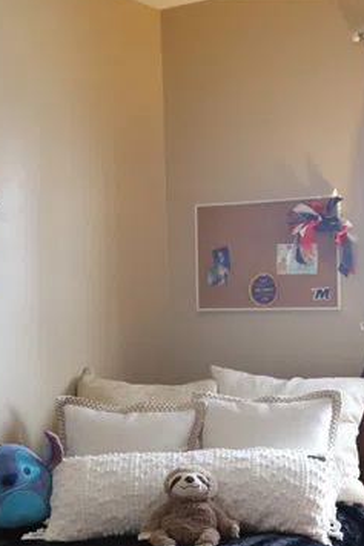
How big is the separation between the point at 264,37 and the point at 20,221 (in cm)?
116

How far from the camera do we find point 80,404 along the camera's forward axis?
144 inches

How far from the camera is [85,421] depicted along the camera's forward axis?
3.61 m

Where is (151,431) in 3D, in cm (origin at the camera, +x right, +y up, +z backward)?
(-10, -51, -352)

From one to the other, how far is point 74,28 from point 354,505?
1.92m

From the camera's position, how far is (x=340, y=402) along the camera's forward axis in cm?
348

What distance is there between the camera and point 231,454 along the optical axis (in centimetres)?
319

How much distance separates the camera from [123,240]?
4.20m

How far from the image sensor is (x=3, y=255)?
364cm

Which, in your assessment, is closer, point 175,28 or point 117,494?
point 117,494

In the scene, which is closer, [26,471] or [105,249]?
[26,471]

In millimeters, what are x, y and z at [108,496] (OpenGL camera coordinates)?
(-206, -626, -3083)

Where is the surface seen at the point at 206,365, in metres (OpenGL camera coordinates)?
(0.09, -0.36, -4.26)

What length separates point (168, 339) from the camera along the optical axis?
4.35 meters

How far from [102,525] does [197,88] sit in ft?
6.24

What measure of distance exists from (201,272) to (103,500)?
139 cm

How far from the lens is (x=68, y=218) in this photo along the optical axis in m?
3.95

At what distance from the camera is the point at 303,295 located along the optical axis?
159 inches

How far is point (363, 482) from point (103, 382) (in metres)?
0.95

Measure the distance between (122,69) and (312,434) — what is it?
1626 mm

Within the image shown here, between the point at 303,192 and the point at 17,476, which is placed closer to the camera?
the point at 17,476
